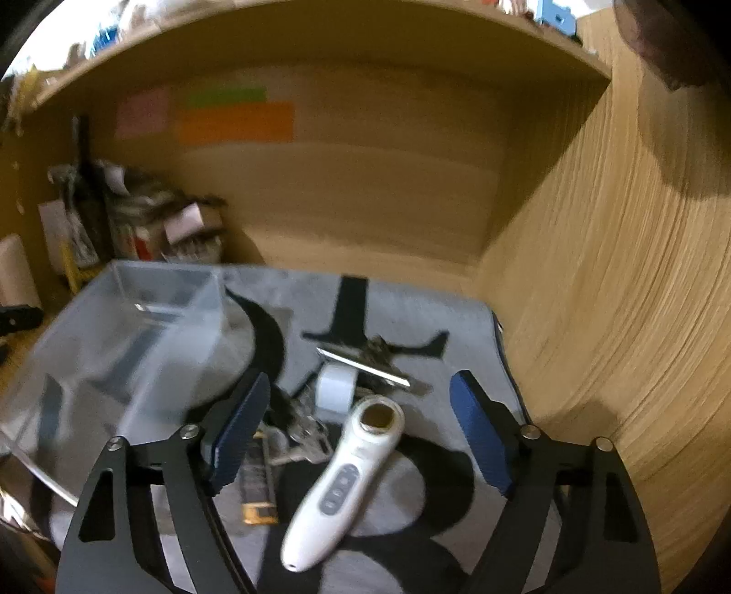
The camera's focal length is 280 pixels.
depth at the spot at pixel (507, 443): 0.064 m
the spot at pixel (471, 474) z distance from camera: 0.189 m
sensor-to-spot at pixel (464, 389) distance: 0.098 m
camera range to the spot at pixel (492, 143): 0.332 m
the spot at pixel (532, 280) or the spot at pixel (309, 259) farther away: the spot at pixel (309, 259)
